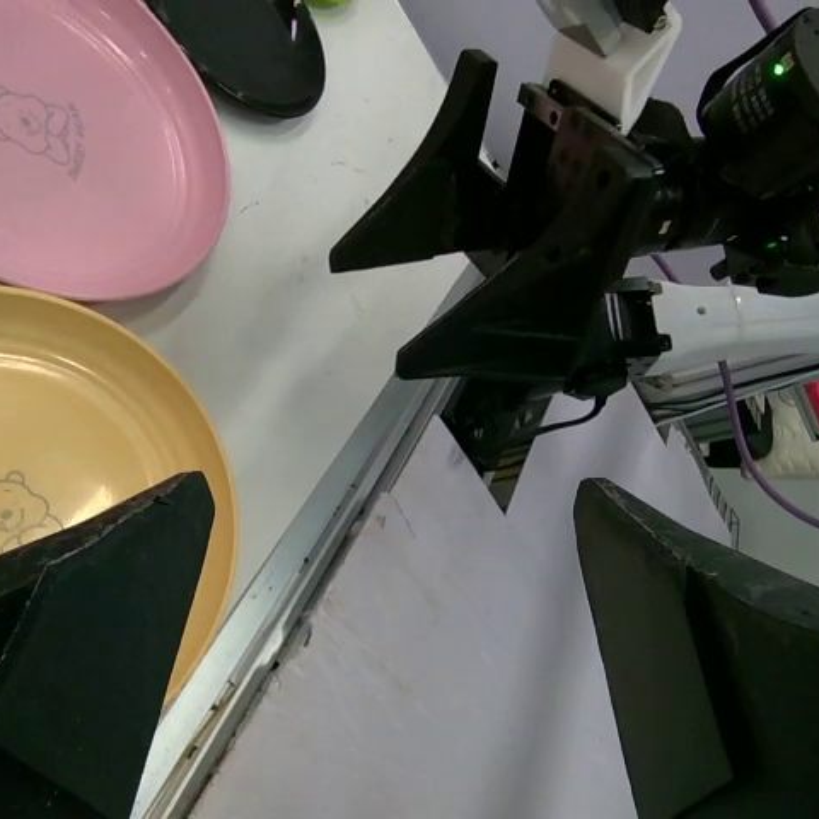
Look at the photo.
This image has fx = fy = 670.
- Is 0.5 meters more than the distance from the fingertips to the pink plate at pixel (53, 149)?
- yes
